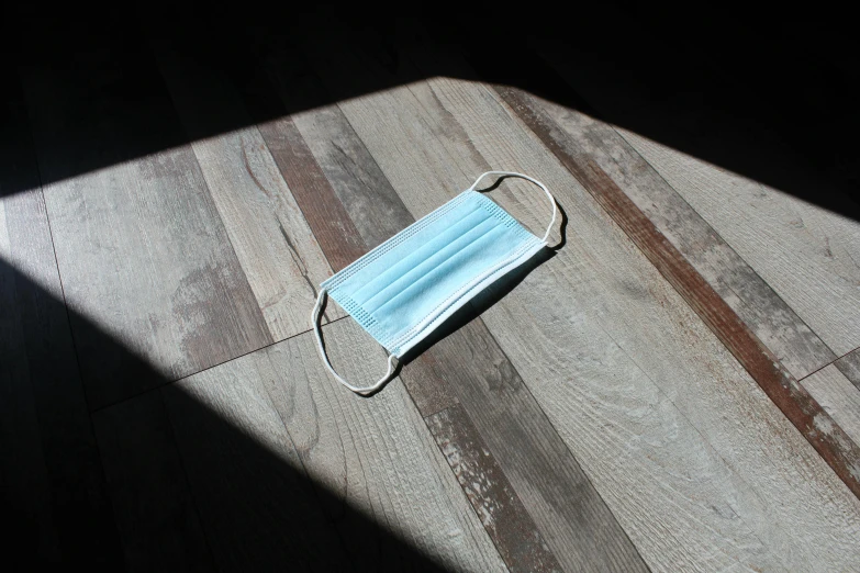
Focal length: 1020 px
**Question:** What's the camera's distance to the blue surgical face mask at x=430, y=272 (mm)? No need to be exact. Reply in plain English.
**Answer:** Around 775 millimeters.

